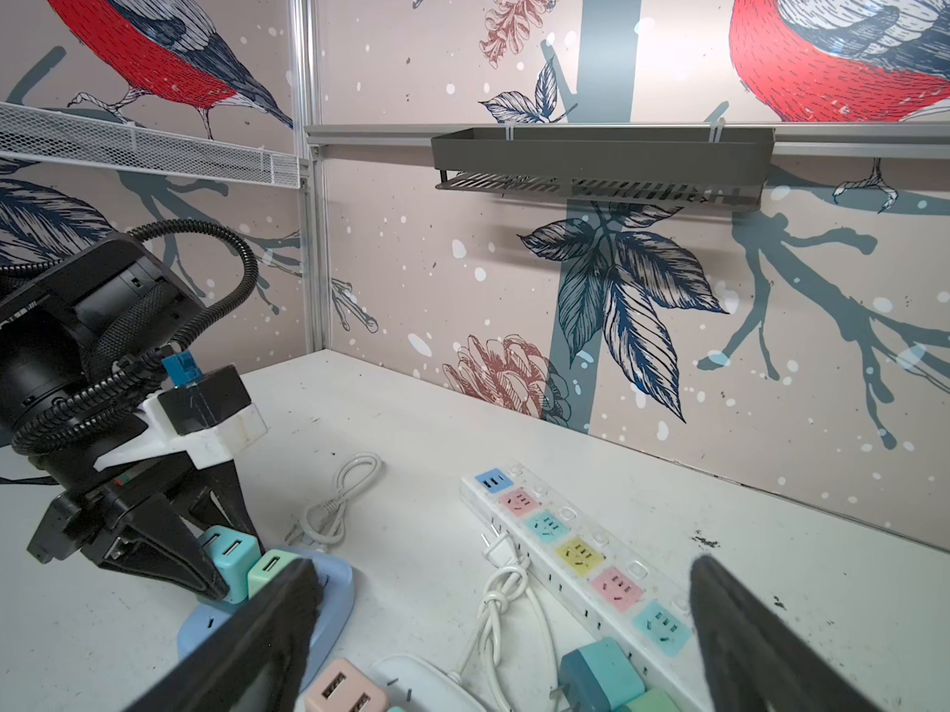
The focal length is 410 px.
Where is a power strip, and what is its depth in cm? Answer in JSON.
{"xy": [624, 599], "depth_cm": 33.6}
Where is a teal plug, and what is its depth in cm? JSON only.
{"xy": [229, 547], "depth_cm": 27.8}
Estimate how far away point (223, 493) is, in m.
0.286
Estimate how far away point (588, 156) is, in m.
0.449
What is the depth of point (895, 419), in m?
0.499
